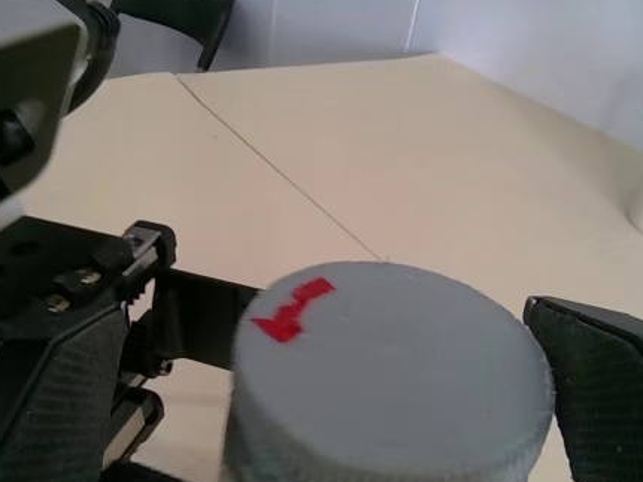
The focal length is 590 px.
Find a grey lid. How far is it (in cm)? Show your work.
Location: (406, 400)
Opposite edges: (234, 389), (551, 389)
Apparent size = 551 - 234 = 317 px
Real size ≈ 4.5 cm
Distance from the camera = focal length * real size / apparent size = 590 * 4.5 / 317 = 8.4 cm
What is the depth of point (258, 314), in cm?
9.0
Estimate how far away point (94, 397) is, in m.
0.083
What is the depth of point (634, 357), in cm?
7.3
